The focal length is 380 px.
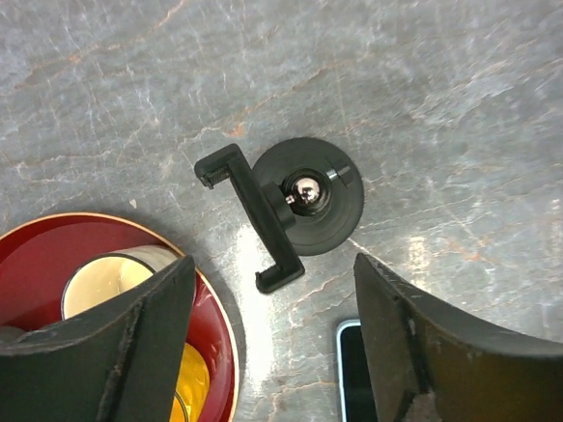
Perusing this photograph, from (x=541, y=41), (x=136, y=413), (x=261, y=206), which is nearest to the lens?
(x=136, y=413)

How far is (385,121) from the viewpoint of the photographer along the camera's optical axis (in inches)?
14.23

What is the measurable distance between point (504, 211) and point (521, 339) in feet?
1.092

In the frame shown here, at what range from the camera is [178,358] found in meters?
0.123

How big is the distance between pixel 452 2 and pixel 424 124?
0.116 metres

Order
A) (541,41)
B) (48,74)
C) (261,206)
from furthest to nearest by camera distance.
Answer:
(48,74), (541,41), (261,206)

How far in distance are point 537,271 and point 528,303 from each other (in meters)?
0.032

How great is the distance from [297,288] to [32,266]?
27.3 cm

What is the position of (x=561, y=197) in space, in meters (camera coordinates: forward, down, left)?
(0.354, -0.013, -0.263)

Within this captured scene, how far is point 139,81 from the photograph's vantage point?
374 millimetres

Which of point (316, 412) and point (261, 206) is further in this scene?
point (316, 412)

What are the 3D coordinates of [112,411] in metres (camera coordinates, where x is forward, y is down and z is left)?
(0.074, 0.040, 0.034)

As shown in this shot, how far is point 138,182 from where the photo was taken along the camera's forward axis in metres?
0.377

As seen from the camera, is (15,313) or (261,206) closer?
(261,206)

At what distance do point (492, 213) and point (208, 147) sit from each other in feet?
0.917

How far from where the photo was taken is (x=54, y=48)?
0.379m

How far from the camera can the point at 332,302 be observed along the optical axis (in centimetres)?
36.9

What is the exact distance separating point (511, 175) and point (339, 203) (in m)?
0.166

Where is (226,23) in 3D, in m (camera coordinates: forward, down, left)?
(0.368, -0.182, 0.054)

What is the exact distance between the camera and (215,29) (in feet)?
1.209

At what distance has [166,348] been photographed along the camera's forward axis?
11.0cm

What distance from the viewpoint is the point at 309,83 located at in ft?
1.196
